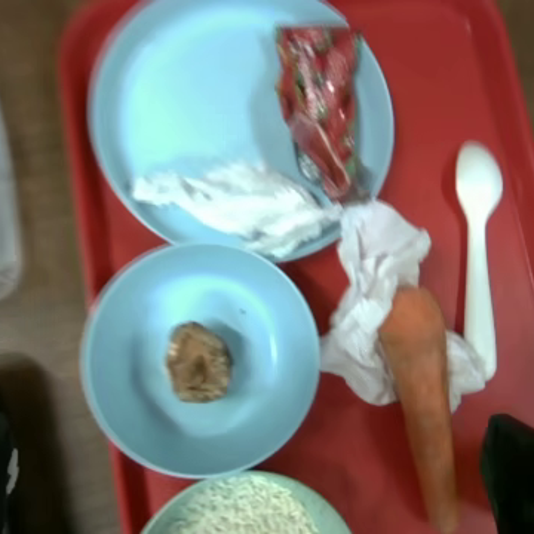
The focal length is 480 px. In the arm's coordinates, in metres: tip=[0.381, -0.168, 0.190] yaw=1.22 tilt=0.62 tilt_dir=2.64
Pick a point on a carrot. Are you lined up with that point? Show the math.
Carrot: at (414, 325)
Where the gripper would land if lowered vertically: (215, 380)
Error right in the image ~ 0.110 m
Error up in the image ~ 0.032 m
Image right, in the arm's axes = (cos(yaw), sin(yaw)) = (cos(1.22), sin(1.22)) = (0.344, 0.939)
Image up, in the arm's axes = (-sin(yaw), cos(yaw)) = (-0.939, 0.344)
Move = error right * image right + error up * image up = 0.110 * (0.344, 0.939) + 0.032 * (-0.939, 0.344) = (0.008, 0.114) m
Target = tip + move = (0.381, -0.168) + (0.008, 0.114) = (0.389, -0.054) m
Distance to move = sqrt(0.008**2 + 0.114**2) = 0.114 m
Lined up (within 0.02 m)? 0.114 >= 0.02, so no
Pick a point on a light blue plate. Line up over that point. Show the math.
Light blue plate: at (209, 284)
Where the gripper would land if lowered vertically: (215, 380)
Error right in the image ~ -0.004 m
Error up in the image ~ 0.055 m
Image right, in the arm's axes = (cos(yaw), sin(yaw)) = (cos(1.22), sin(1.22)) = (0.344, 0.939)
Image up, in the arm's axes = (-sin(yaw), cos(yaw)) = (-0.939, 0.344)
Move = error right * image right + error up * image up = -0.004 * (0.344, 0.939) + 0.055 * (-0.939, 0.344) = (-0.053, 0.015) m
Target = tip + move = (0.381, -0.168) + (-0.053, 0.015) = (0.328, -0.153) m
Distance to move = sqrt((-0.053)**2 + 0.015**2) = 0.055 m
Lined up already (within 0.02 m)? 0.055 >= 0.02, so no
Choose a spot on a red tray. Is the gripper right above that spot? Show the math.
Red tray: at (436, 39)
Where the gripper would land if lowered vertically: (215, 380)
Error right in the image ~ 0.151 m
Error up in the image ~ 0.234 m
Image right, in the arm's axes = (cos(yaw), sin(yaw)) = (cos(1.22), sin(1.22)) = (0.344, 0.939)
Image up, in the arm's axes = (-sin(yaw), cos(yaw)) = (-0.939, 0.344)
Move = error right * image right + error up * image up = 0.151 * (0.344, 0.939) + 0.234 * (-0.939, 0.344) = (-0.168, 0.222) m
Target = tip + move = (0.381, -0.168) + (-0.168, 0.222) = (0.213, 0.054) m
Distance to move = sqrt((-0.168)**2 + 0.222**2) = 0.278 m
Lined up (within 0.02 m)? 0.278 >= 0.02, so no
